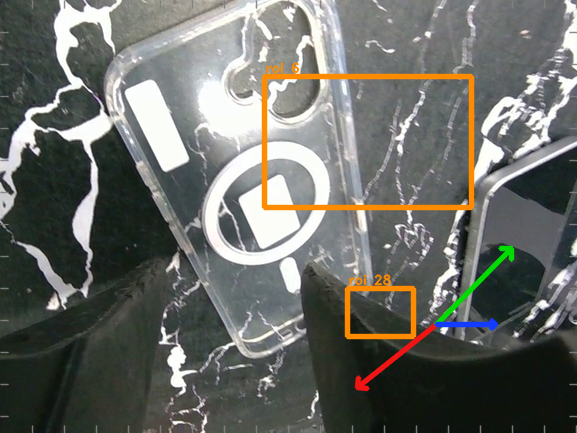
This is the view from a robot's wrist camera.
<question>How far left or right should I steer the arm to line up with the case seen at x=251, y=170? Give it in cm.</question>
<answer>right 0.7</answer>
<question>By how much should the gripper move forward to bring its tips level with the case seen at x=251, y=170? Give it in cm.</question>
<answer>2.8</answer>
